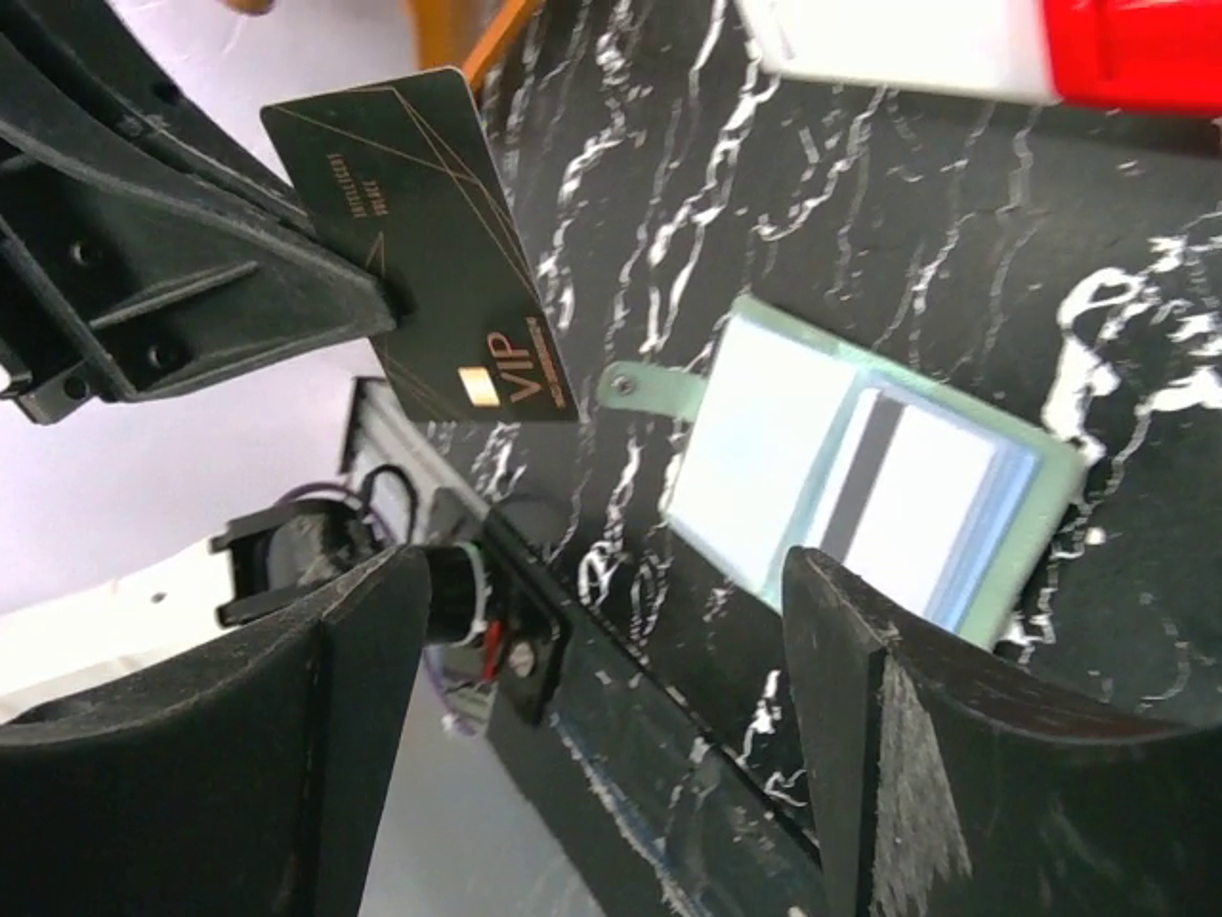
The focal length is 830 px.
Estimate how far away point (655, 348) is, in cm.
40.0
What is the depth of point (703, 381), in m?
0.368
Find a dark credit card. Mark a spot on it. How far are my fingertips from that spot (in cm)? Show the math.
Where the fingertips would meet: at (599, 565), depth ≈ 14.9 cm
Dark credit card: at (380, 144), depth ≈ 17.4 cm
Forward = object depth − fingertip depth = 17.4 − 14.9 = 2.5 cm
Right of the fingertips ≈ -4.7 cm
Down from the fingertips ≈ -8.6 cm
Total distance = √(forward² + right² + down²) = √(2.5² + (-4.7)² + (-8.6)²) = 10.1 cm
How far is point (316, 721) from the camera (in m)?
0.097
